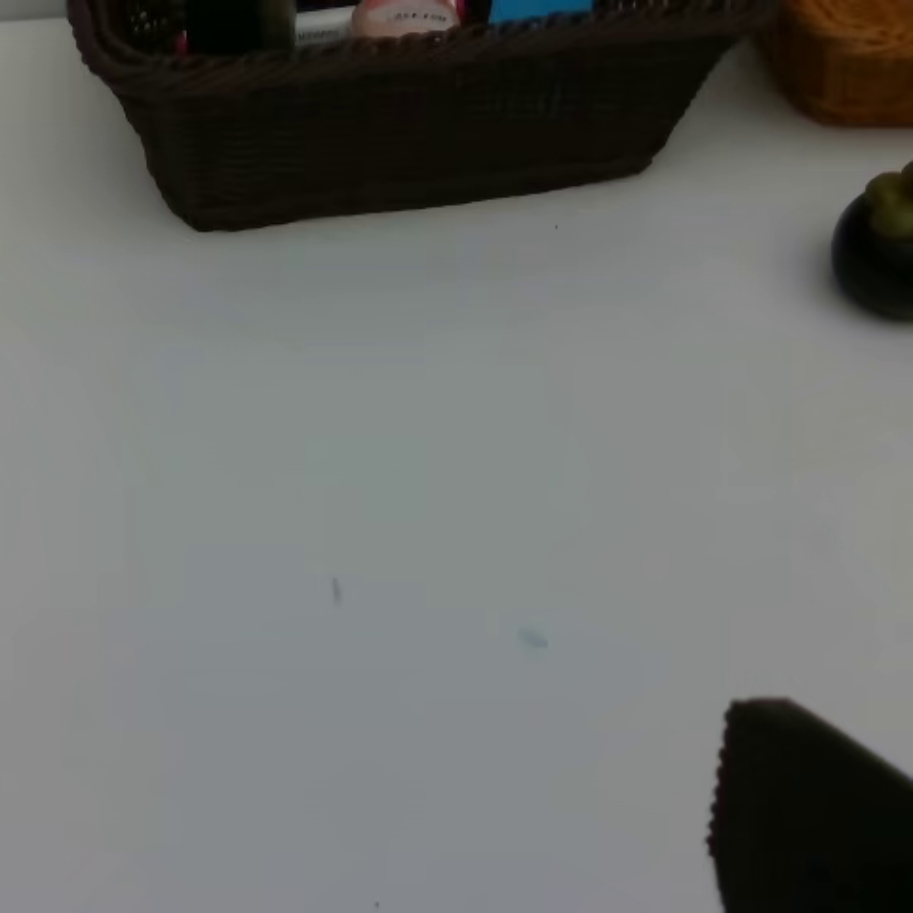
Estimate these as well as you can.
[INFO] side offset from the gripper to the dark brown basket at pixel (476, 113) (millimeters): right: 66
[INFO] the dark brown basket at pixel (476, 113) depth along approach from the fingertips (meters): 0.40
